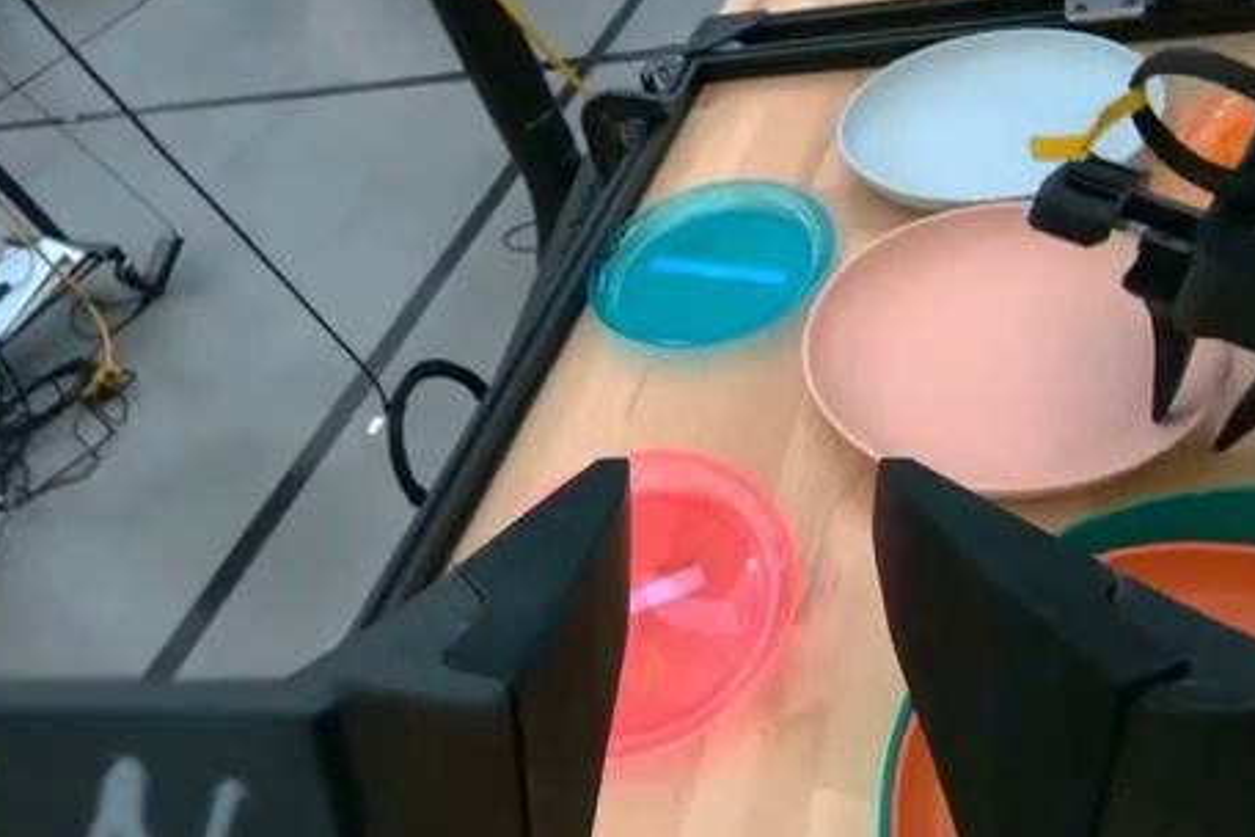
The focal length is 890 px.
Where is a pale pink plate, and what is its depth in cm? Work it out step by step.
Pixel: (978, 337)
Opposite edges: (827, 292), (1204, 415)
Size in pixels = √((1204 - 827)² + (415 - 292)²) = 397 px
Real size ≈ 20.2 cm
Distance = focal length · real size / size in pixels = 890 · 20.2 / 397 = 45.3 cm
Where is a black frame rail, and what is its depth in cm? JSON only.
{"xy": [838, 37], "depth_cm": 73.0}
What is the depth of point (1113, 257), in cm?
48.9
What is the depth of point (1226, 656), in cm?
6.1
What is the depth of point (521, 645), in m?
0.062
